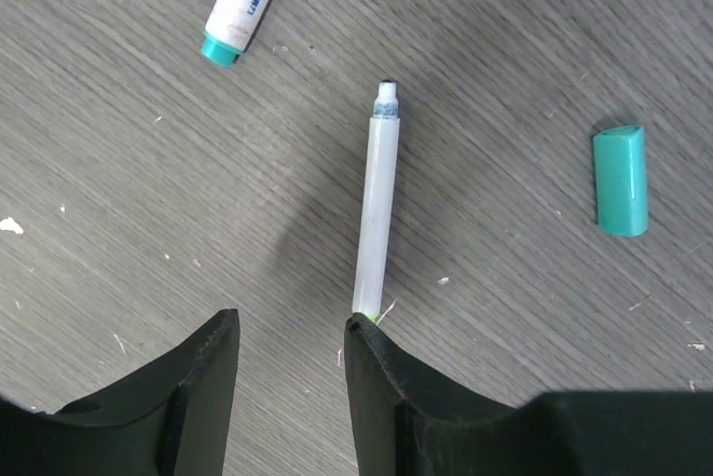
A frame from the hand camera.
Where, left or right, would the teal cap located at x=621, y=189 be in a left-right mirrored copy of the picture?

left

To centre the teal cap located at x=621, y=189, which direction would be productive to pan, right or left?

right

